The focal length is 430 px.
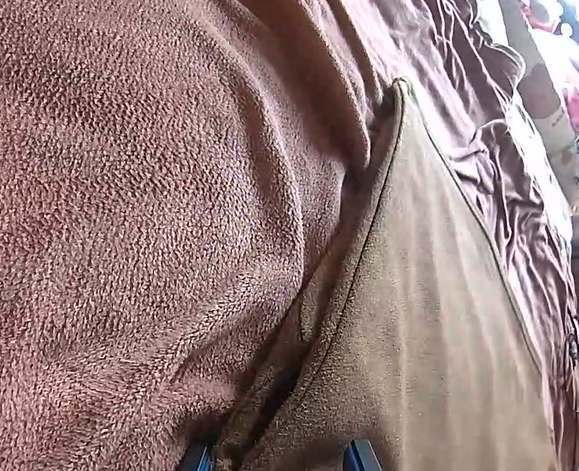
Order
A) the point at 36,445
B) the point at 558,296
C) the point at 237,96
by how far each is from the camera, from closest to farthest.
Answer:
1. the point at 36,445
2. the point at 237,96
3. the point at 558,296

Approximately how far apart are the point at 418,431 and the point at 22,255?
0.180 meters

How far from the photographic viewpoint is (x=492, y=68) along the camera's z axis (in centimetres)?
69.2

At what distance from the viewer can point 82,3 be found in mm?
123

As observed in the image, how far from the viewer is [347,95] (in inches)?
8.58

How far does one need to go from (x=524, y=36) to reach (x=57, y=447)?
1.774m

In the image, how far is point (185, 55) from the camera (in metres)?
0.153

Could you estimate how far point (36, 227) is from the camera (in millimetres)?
94

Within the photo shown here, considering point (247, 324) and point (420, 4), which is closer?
point (247, 324)

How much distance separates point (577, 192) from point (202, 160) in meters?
1.903

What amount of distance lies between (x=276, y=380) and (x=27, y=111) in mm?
113

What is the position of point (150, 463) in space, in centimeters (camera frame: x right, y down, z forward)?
(-3.6, 5.7, 9.4)

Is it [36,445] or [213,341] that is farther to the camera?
[213,341]

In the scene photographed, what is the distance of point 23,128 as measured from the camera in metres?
0.097

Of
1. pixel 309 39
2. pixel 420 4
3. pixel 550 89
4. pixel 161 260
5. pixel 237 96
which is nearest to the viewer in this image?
pixel 161 260

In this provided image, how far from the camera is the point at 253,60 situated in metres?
0.187

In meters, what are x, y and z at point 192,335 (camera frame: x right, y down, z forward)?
(-0.028, 0.028, 0.117)

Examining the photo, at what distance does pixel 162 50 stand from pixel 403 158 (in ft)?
0.469

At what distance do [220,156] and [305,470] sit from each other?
112 millimetres

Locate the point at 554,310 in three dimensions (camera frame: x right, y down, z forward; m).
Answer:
(0.478, 0.106, 0.650)

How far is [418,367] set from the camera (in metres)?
0.192

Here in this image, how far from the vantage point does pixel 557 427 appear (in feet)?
1.887
